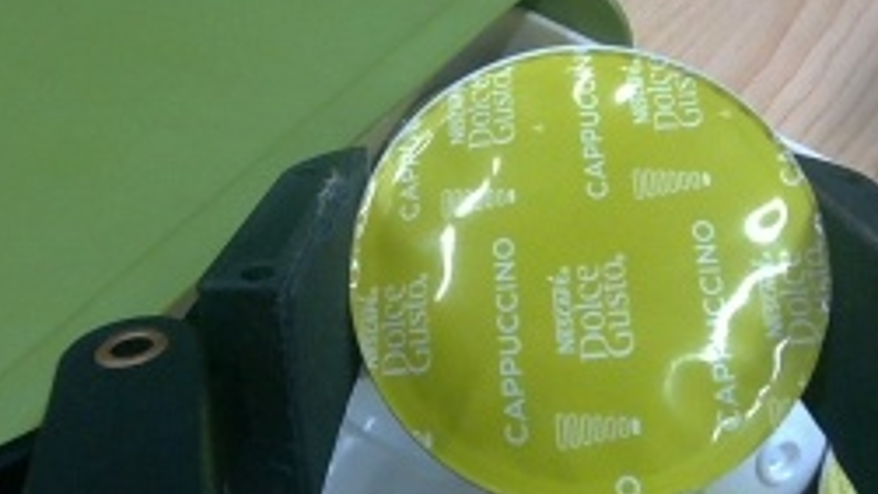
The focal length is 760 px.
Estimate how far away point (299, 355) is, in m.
0.07
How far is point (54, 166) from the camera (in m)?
0.13
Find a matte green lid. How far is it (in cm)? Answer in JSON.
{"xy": [57, 71], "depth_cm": 14.1}
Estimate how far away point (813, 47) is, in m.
0.32
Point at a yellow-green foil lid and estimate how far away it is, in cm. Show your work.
Location: (592, 292)
Edges: (355, 278), (827, 278)
Span in the image = 827 - 355 = 472 px
Real span: about 4.7 cm
Distance from the camera = focal length * real span / span in the image = 760 * 4.7 / 472 = 7.6 cm
